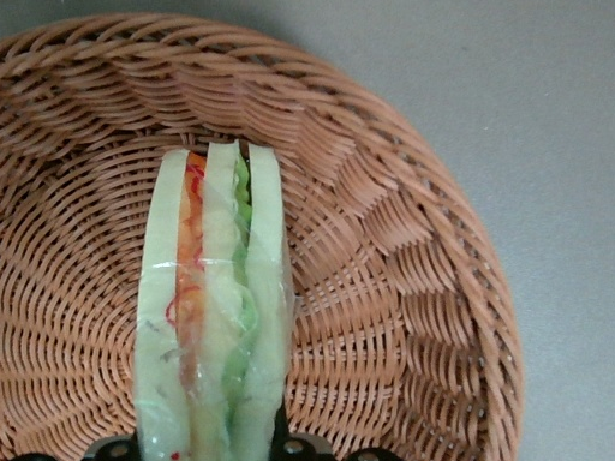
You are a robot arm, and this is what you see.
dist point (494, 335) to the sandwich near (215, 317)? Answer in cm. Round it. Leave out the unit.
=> 10
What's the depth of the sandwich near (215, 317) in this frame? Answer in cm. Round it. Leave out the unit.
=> 15
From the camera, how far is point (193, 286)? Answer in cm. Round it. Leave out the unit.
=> 15
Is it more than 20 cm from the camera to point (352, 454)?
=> no
